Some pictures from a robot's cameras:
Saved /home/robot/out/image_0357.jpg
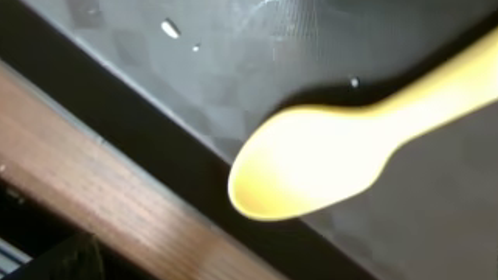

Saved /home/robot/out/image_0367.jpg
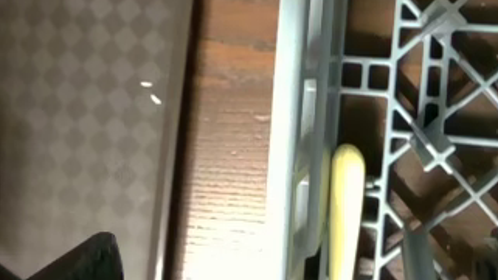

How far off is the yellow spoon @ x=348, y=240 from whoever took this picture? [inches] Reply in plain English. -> In this image, the depth of the yellow spoon @ x=348, y=240 is roughly 9.8 inches.
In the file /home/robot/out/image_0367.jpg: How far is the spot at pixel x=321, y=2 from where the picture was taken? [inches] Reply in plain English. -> In camera coordinates, the spot at pixel x=321, y=2 has a depth of 8.0 inches.
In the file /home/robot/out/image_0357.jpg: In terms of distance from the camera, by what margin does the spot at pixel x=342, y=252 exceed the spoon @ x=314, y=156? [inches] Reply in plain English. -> The spot at pixel x=342, y=252 sits deeper in the scene than the spoon @ x=314, y=156, by 1.5 inches.
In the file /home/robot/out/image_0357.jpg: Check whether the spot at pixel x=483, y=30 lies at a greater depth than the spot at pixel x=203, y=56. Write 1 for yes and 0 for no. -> 0
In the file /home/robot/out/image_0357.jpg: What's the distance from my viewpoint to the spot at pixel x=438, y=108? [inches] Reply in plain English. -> The estimated depth of the spot at pixel x=438, y=108 from the camera is 4.6 inches.
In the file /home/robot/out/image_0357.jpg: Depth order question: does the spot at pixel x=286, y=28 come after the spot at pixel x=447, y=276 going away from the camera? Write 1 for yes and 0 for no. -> 0
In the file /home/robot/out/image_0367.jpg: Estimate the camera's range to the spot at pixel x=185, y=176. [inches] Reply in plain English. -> The distance between the lens and the spot at pixel x=185, y=176 is 11.9 inches.
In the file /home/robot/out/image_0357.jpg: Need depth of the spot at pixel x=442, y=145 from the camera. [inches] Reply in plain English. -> The camera sees the spot at pixel x=442, y=145 at a depth of 5.4 inches.
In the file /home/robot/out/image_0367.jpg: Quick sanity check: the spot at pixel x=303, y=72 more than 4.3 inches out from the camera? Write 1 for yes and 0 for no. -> 1
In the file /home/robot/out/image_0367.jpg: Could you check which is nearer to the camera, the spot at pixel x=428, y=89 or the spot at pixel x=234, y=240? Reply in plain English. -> Comparing the spot at pixel x=428, y=89 with the spot at pixel x=234, y=240, the nearer to the camera is the spot at pixel x=428, y=89.
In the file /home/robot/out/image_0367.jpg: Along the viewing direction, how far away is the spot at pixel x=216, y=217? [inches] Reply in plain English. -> From the lens, the spot at pixel x=216, y=217 is about 11.8 inches away.
